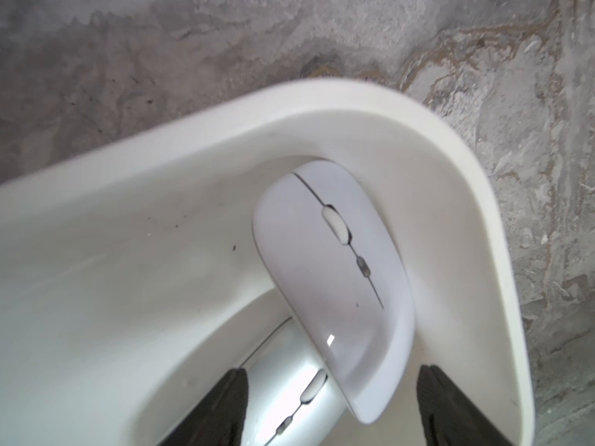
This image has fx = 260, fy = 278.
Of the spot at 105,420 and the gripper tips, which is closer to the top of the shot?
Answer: The gripper tips are closer to the top edge than the spot at 105,420.
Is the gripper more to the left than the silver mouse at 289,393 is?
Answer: No
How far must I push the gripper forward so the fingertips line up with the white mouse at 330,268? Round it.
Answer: That'd be 2 cm.
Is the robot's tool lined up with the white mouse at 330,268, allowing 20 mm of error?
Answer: No
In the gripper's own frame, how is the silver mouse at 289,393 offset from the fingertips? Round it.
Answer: You'd move 2 cm to the left, 4 cm down and 2 cm forward.
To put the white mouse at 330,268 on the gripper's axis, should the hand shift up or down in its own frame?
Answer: To aim directly at the white mouse at 330,268, the end effector must shift, in its own frame, up.
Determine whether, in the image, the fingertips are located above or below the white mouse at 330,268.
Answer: In the image, the fingertips are below the white mouse at 330,268.
